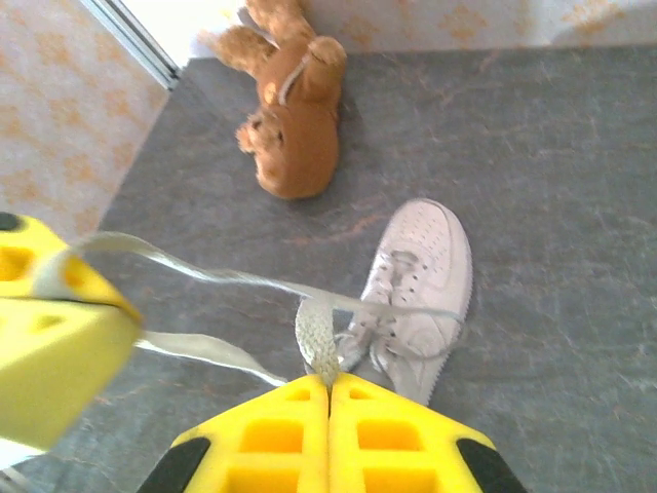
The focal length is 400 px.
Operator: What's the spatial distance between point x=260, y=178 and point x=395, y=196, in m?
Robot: 0.168 m.
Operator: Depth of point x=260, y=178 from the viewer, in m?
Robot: 0.499 m.
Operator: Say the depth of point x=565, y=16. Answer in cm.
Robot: 45.6 cm.
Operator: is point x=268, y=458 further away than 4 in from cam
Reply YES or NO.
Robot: NO.
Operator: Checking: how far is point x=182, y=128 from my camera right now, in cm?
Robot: 68.5 cm.
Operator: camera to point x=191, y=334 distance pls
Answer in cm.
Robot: 50.8 cm.
